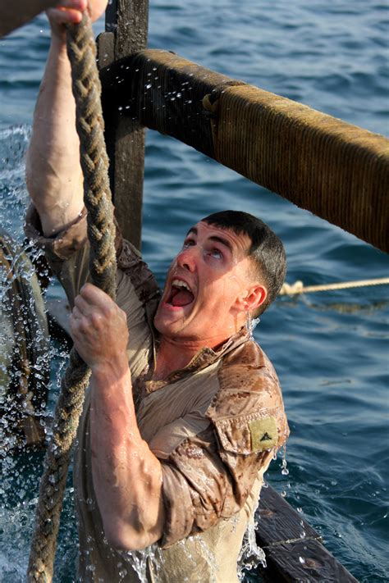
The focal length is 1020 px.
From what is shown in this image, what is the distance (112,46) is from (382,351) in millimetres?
3087

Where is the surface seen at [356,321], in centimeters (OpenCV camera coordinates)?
(104, 19, 659)

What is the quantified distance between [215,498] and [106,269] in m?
0.62

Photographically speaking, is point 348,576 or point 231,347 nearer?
point 231,347

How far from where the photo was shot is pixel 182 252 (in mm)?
2910

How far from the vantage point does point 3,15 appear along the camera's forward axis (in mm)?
2092

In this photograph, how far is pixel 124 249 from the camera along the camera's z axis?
10.1ft

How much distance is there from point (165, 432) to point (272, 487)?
1489 millimetres

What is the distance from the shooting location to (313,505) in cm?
438

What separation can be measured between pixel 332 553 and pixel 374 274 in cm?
350

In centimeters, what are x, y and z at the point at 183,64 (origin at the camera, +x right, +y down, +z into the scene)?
(-4, -80, 362)

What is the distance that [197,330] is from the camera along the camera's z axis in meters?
2.83

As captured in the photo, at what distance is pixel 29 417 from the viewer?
436 cm

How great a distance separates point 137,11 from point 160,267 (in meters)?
3.10

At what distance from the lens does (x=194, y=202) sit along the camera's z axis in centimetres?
802

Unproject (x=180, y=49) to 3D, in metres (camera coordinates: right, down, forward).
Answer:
(-0.16, -2.69, 11.36)

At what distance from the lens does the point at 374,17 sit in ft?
45.0

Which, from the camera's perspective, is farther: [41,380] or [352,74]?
[352,74]

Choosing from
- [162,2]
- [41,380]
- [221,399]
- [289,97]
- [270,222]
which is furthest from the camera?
[162,2]

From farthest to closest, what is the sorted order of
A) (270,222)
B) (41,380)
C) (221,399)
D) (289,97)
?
(289,97) > (270,222) > (41,380) > (221,399)

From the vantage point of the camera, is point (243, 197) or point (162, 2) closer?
point (243, 197)

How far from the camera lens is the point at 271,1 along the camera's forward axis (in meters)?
14.2

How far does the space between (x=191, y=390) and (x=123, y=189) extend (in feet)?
5.09
